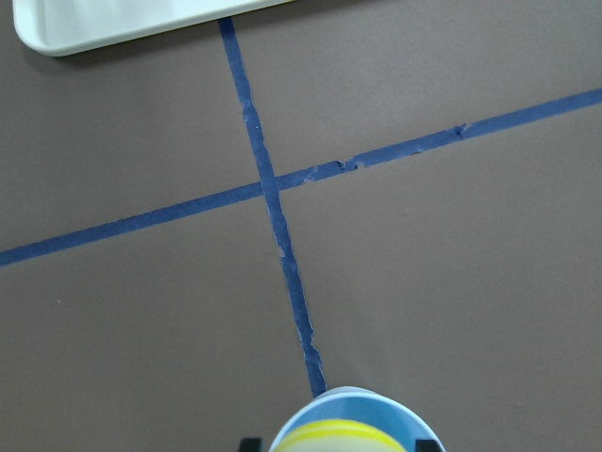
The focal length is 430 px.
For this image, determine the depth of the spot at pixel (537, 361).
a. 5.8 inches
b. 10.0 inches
b
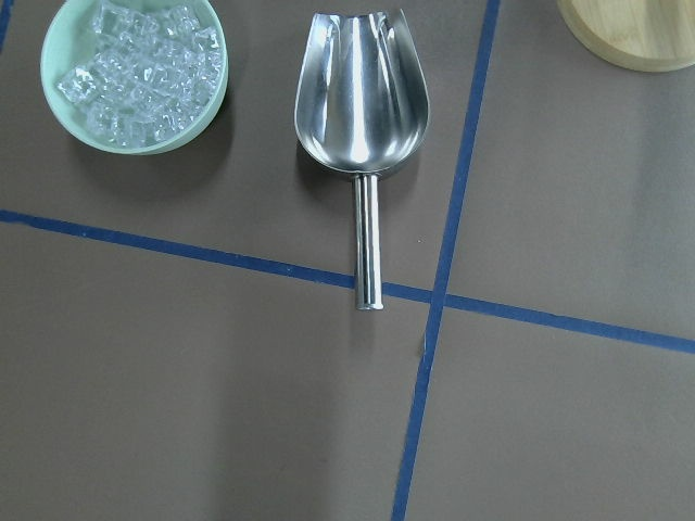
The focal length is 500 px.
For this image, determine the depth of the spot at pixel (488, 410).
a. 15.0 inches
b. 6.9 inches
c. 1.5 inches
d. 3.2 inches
a
